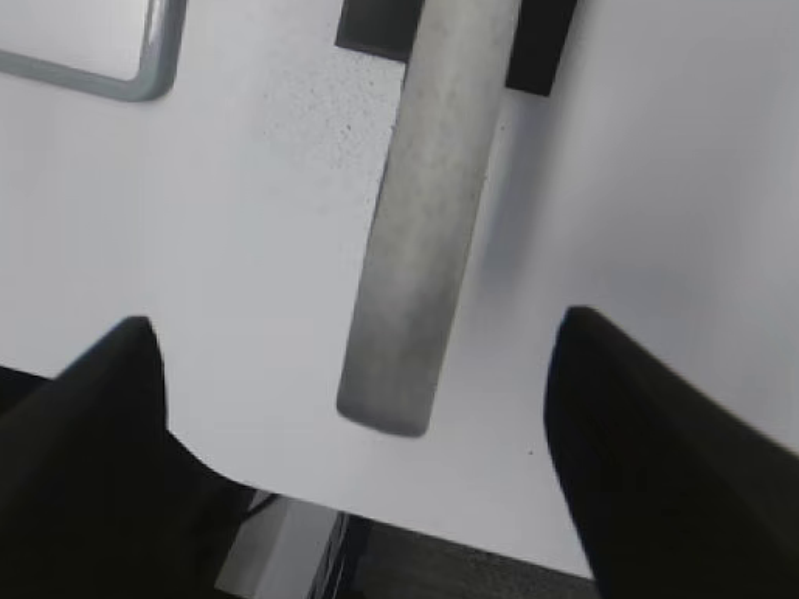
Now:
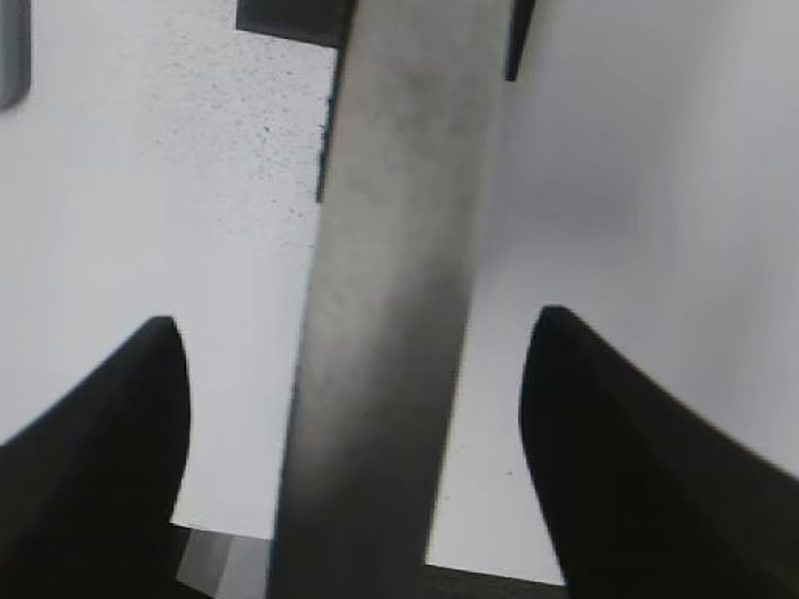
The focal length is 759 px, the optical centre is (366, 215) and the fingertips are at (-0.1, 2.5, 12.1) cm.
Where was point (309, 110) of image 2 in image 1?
[383, 114]
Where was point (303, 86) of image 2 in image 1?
[381, 94]
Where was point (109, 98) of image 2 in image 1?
[231, 95]
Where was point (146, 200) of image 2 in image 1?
[248, 181]
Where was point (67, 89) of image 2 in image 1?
[201, 86]
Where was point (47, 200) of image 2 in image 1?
[171, 175]
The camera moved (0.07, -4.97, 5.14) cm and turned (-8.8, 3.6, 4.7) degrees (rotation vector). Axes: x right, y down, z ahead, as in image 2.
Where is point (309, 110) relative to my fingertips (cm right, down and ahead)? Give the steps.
In image 1: (383, 114)
Lens distortion: small
With the camera's turn undone = (383, 114) rotated by (8.8, -3.6, -4.7) degrees = (321, -7)
Parallax in y = -7 − 110 = -117 px
Pixels from centre = -7 − 215 = -222 px
Depth = (focal length × move down − pixels from centre × move ahead) / parallax = (759 × (-4.97) − (-222) × 5.14) / (-117) = (-3772.23 − (-1141.08)) / (-117) = -2631.15 / (-117) = 22.5 cm
Right of the camera = (x − centre x) × depth / focal length = (309 − 366) × 22.5 / 759 = -1.7 cm
Down from the camera = (y − centre y) × depth / focal length = (110 − 215) × 22.5 / 759 = -3.1 cm
Offset = (right, down, depth) − fingertips = (-1.7, -3.1, 22.5) − (-0.1, 2.5, 12.1) = (-1.6, -5.6, 10.4) cm
If I closed now, would that point be between the fingertips? no
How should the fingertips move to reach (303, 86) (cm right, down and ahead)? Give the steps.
In image 1: (381, 94)
Lens distortion: small
With the camera's turn undone = (381, 94) rotated by (8.8, -3.6, -4.7) degrees = (318, -29)
Parallax in y = -29 − 86 = -115 px
Pixels from centre = -29 − 215 = -244 px
Depth = (focal length × move down − pixels from centre × move ahead) / parallax = (759 × (-4.97) − (-244) × 5.14) / (-115) = (-3772.23 − (-1254.16)) / (-115) = -2518.07 / (-115) = 21.9 cm
Right of the camera = (x − centre x) × depth / focal length = (303 − 366) × 21.9 / 759 = -1.8 cm
Down from the camera = (y − centre y) × depth / focal length = (86 − 215) × 21.9 / 759 = -3.7 cm
Offset = (right, down, depth) − fingertips = (-1.8, -3.7, 21.9) − (-0.1, 2.5, 12.1) = (-1.7, -6.2, 9.8) cm
If I closed now, would that point be between the fingertips? no
